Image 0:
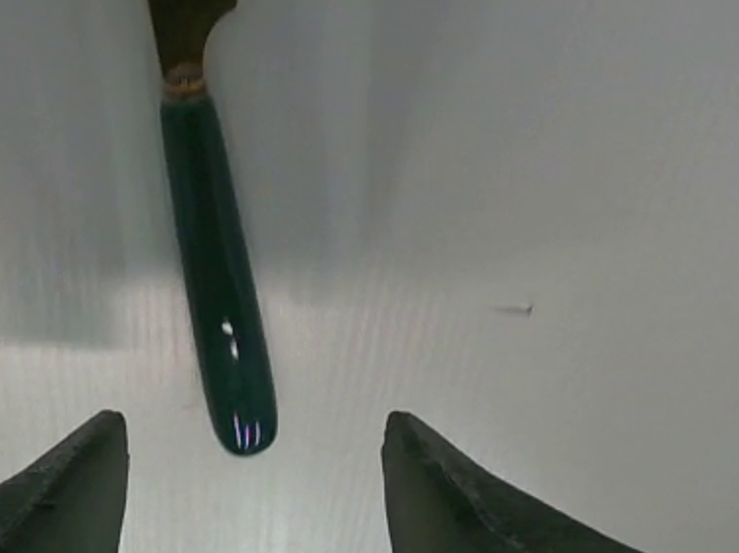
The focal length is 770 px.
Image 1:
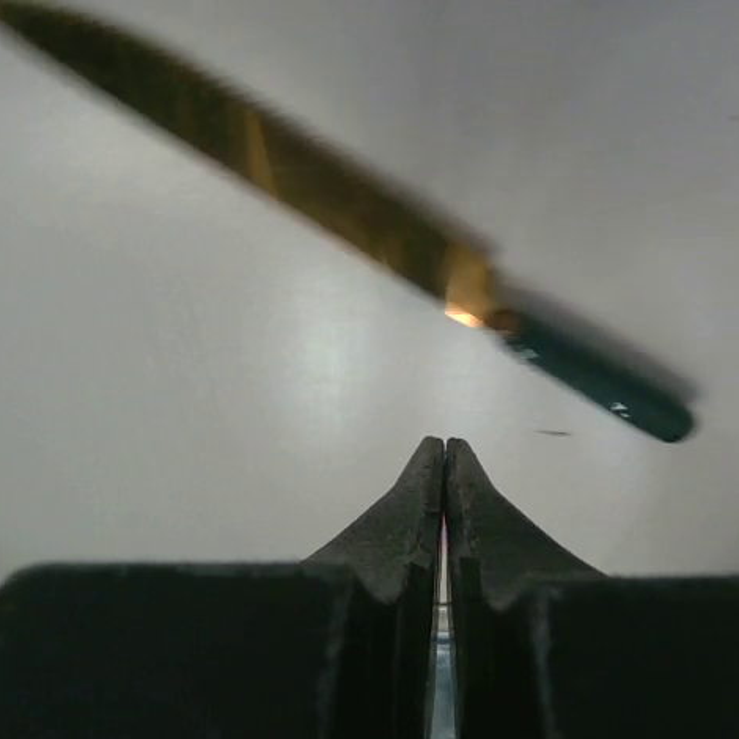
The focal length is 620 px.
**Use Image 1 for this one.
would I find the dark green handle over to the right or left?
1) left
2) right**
2

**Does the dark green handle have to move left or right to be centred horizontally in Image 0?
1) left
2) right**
2

